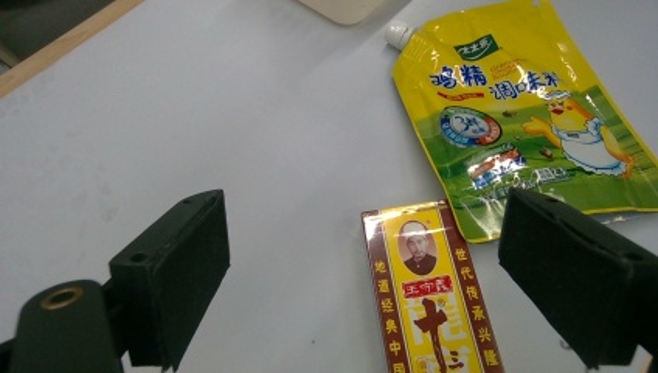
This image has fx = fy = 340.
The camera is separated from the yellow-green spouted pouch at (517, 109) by nine inches.
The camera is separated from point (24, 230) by ten inches.
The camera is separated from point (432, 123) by nine inches.
